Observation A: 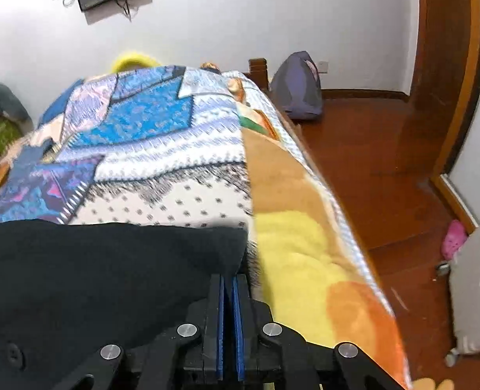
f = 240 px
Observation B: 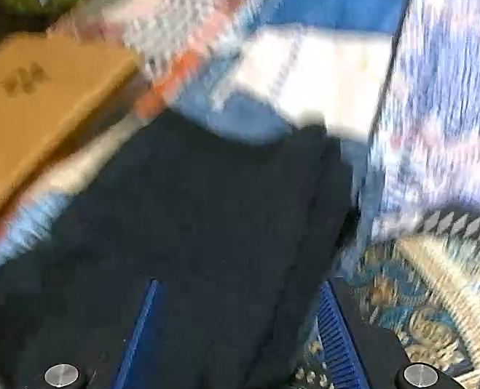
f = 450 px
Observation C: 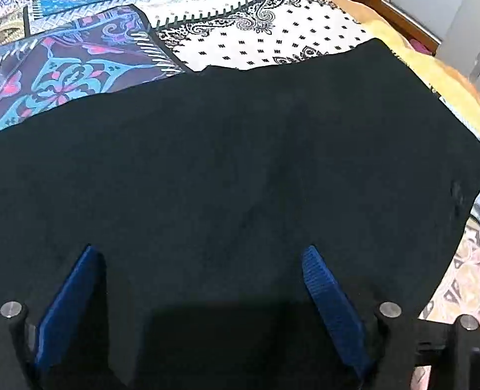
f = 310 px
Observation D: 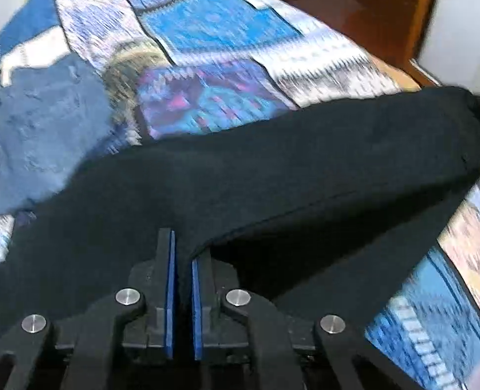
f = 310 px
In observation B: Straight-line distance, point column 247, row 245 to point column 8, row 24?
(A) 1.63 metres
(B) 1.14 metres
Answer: A
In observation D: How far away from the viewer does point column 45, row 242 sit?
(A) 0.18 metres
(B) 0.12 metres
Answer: A
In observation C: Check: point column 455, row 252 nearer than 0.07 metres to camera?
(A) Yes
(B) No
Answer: B
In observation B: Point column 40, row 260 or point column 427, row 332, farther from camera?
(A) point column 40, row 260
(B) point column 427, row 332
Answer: A
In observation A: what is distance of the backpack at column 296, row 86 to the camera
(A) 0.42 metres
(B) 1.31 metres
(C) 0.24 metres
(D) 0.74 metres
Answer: B
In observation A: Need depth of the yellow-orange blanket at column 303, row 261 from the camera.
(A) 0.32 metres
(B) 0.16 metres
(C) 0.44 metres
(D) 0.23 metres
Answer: D
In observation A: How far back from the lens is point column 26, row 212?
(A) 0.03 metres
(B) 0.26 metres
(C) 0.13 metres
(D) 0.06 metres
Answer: B
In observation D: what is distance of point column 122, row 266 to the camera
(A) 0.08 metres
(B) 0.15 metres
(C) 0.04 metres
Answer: B
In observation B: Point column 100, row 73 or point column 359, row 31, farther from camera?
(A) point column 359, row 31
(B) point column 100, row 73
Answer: B
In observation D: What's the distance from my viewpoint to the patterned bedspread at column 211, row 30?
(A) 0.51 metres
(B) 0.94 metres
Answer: A
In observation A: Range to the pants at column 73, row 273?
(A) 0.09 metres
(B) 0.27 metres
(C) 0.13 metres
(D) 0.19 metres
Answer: C
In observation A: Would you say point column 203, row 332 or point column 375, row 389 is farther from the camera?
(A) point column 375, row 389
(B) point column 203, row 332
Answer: B
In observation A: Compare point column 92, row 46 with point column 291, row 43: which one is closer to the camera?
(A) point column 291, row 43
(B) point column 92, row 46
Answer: B
